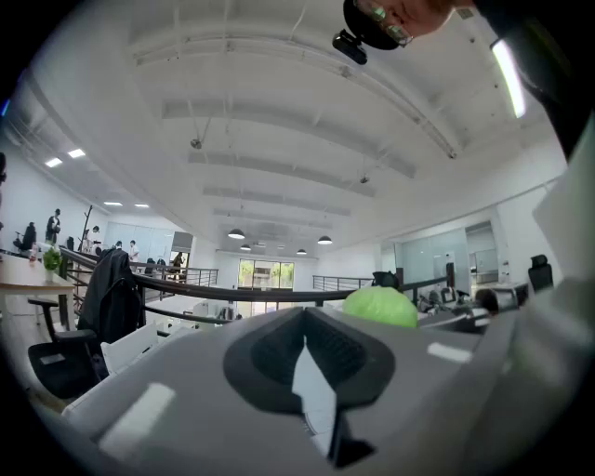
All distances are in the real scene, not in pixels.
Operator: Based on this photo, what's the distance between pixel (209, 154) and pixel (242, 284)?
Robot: 4.96 m.
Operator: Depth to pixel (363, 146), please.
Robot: 2.32 m.
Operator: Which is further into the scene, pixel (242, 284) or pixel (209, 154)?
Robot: Pixel (242, 284).
